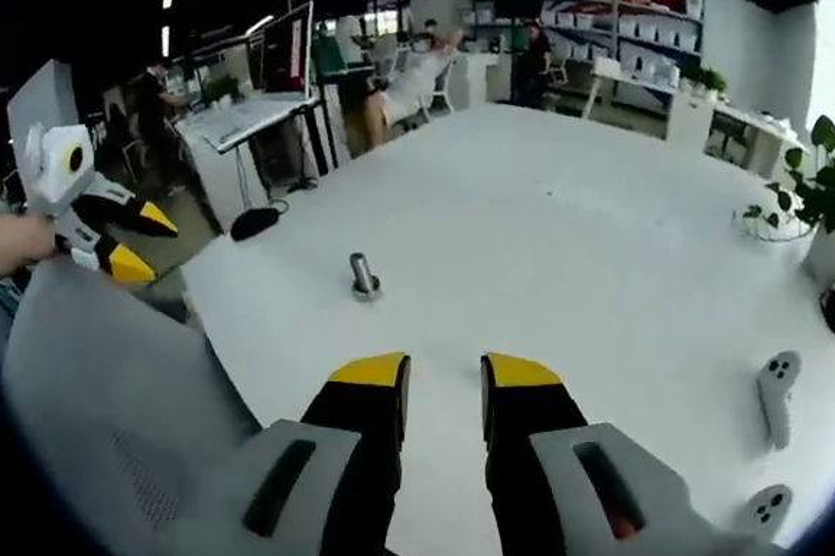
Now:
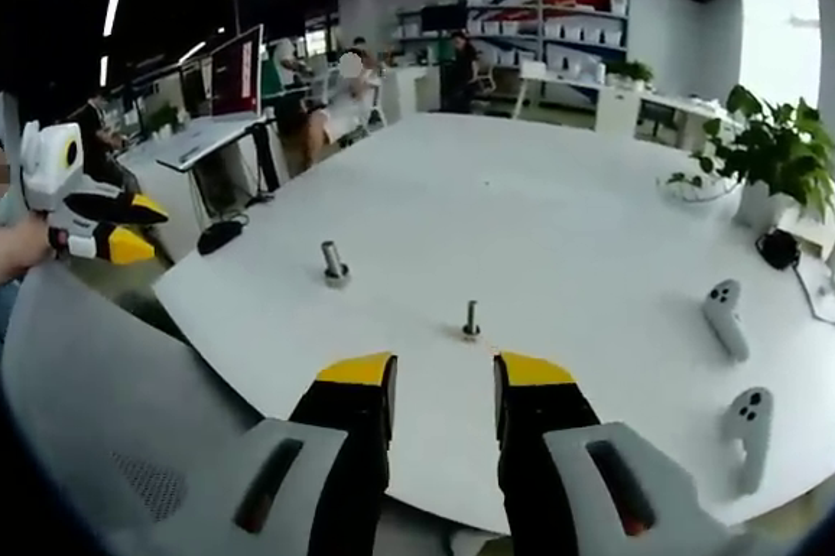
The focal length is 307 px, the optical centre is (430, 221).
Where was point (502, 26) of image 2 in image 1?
[576, 19]
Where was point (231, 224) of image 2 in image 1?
[269, 211]
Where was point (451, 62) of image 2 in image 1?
[523, 52]
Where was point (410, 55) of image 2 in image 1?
[482, 41]
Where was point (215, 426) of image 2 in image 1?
[217, 422]
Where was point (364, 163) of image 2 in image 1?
[416, 157]
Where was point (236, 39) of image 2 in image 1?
[286, 16]
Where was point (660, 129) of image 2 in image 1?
[730, 143]
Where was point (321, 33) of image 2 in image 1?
[393, 13]
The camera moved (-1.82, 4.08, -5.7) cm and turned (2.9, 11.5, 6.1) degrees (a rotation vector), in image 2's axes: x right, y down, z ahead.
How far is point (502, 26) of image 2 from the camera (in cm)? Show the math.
Same point in image 1: (576, 19)
Lens distortion: too large to triangulate
Estimated depth ≈ 459.5 cm
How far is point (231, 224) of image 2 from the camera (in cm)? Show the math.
Same point in image 1: (269, 211)
Lens distortion: too large to triangulate
Estimated depth ≈ 53.3 cm
